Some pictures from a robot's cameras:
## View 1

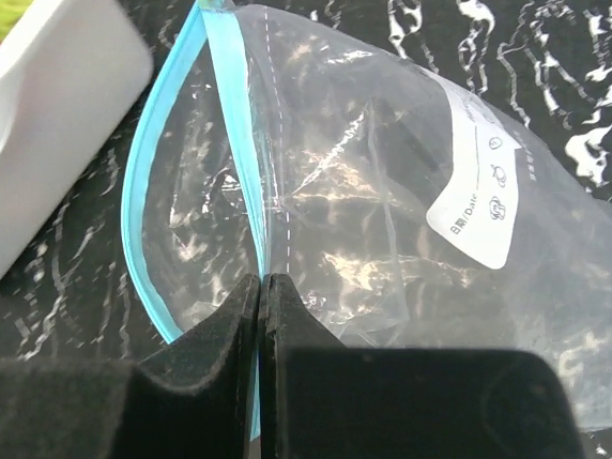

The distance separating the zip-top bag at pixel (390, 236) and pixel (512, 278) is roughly 9.0 cm.
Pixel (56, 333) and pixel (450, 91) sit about 36.9 cm from each other.
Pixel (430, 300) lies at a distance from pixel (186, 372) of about 28.4 cm.
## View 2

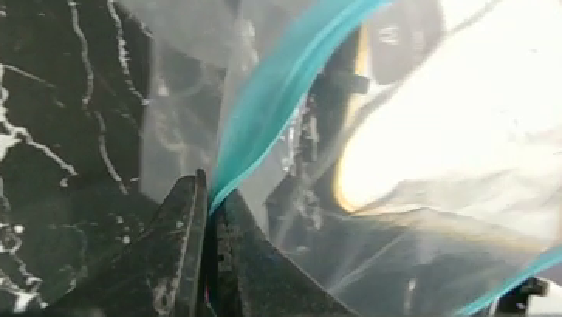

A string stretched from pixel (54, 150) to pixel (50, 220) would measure 3.8 cm.
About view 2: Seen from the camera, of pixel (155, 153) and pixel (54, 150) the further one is pixel (155, 153).
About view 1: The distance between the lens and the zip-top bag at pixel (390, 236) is 34.6 cm.
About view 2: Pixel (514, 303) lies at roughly 50.7 cm from the camera.
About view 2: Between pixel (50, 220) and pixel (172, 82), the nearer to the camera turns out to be pixel (50, 220).
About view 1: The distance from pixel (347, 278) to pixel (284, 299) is 22.8 cm.
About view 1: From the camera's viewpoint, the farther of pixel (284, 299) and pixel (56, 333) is pixel (56, 333).
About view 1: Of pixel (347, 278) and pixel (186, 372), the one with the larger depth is pixel (347, 278).
